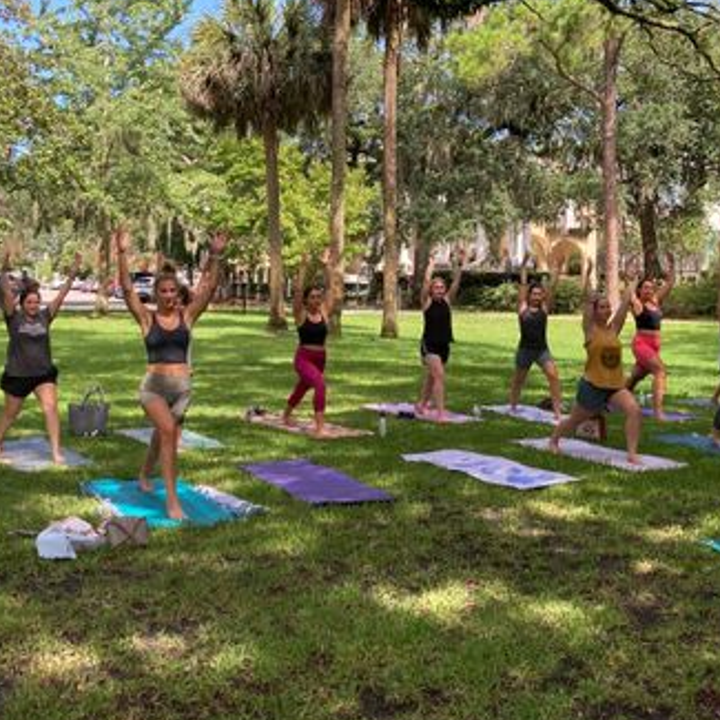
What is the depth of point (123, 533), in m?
6.176
